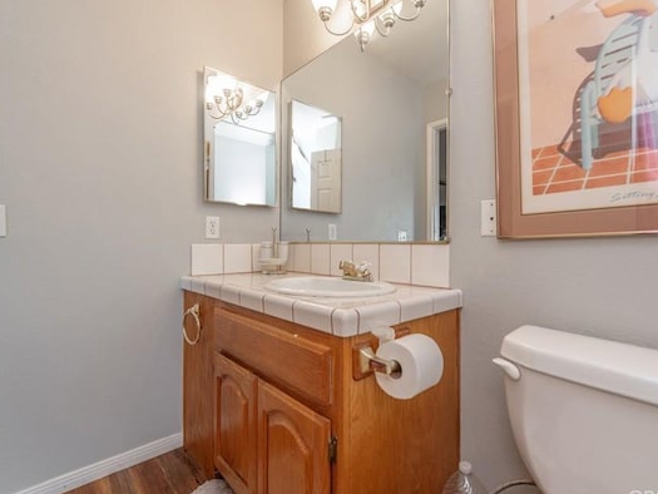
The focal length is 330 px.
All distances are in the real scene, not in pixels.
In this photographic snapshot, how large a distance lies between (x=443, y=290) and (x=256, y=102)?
54.1 inches

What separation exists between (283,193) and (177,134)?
0.58 m

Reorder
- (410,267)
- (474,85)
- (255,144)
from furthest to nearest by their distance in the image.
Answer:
(255,144)
(410,267)
(474,85)

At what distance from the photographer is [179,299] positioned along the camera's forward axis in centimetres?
156

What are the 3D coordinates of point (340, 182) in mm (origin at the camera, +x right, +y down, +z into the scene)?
(59, -306, 1535)

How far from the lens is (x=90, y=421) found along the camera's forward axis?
1366 millimetres

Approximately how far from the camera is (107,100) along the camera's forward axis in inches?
53.5

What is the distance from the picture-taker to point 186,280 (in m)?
1.49

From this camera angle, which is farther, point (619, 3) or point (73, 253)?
point (73, 253)

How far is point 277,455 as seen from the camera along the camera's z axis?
0.91 metres

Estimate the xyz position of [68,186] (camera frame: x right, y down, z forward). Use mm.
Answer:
(-966, -229, 1289)

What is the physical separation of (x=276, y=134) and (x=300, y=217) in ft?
1.63

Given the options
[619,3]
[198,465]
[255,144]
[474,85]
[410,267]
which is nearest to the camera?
[619,3]

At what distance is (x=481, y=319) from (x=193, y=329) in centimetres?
116

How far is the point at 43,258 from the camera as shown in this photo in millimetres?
1257

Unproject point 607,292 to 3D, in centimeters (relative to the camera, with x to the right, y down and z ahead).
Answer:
(67, 11, 73)

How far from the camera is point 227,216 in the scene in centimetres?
169

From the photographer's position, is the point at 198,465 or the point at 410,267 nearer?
the point at 410,267

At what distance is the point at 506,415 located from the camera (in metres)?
0.92

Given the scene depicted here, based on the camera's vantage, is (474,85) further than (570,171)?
Yes

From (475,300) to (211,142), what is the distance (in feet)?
4.48

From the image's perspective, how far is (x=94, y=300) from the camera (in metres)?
1.36

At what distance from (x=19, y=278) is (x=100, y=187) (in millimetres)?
411
